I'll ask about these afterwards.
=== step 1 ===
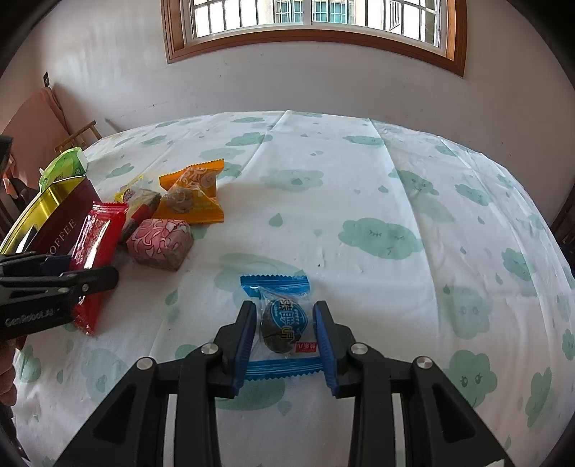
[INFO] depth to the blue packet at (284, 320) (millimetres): 106
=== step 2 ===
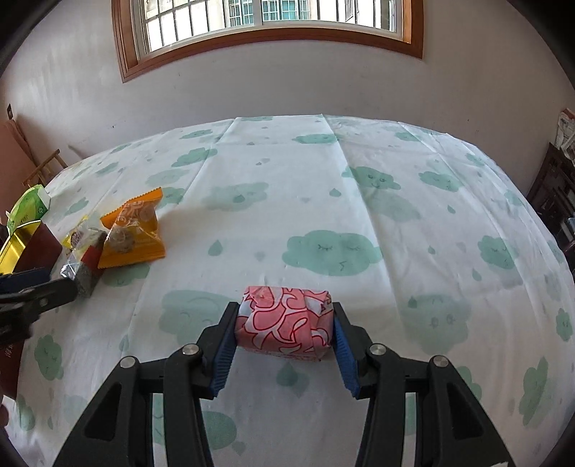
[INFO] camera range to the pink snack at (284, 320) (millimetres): 98
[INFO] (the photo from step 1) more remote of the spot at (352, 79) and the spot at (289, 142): spot at (352, 79)
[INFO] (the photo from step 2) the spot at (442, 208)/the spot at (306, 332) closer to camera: spot at (306, 332)
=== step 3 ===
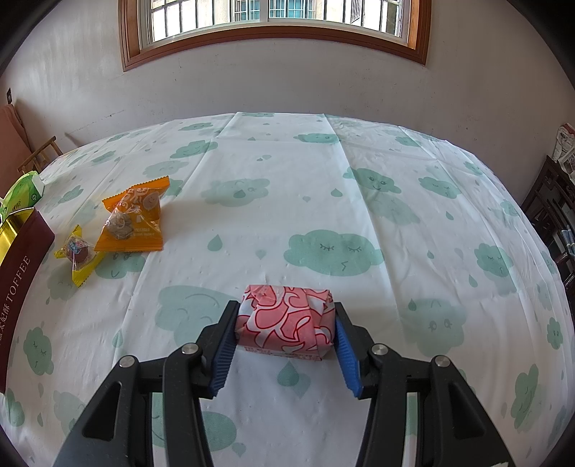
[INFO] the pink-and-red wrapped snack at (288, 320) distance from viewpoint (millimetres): 98
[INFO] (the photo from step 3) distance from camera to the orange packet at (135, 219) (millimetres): 148
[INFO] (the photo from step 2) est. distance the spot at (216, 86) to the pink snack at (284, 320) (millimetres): 1120
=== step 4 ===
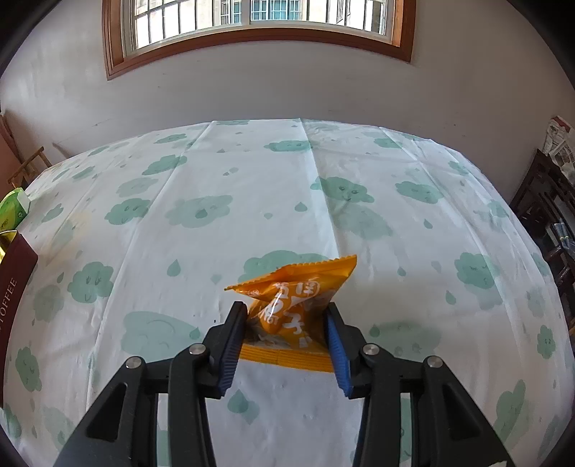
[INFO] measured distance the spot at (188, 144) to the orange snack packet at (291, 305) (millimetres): 323
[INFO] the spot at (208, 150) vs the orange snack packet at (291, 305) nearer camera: orange snack packet at (291, 305)
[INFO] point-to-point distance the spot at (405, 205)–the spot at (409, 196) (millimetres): 22
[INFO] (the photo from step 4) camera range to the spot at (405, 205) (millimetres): 209
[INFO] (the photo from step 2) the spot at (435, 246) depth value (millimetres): 155
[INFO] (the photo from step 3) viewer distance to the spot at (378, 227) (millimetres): 174
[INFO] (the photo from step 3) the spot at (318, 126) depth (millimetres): 325
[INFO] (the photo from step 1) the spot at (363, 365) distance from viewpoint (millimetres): 68
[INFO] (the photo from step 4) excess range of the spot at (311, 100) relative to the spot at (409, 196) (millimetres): 629
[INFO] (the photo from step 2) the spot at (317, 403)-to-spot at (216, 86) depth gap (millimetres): 718
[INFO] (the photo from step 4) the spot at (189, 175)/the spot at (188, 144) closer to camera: spot at (189, 175)
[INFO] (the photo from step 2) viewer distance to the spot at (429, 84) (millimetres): 681
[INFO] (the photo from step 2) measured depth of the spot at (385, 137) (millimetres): 304
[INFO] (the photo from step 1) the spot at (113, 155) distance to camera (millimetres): 351
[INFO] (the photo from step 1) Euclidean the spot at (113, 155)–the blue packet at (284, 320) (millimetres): 512
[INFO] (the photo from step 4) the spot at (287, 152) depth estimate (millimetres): 273
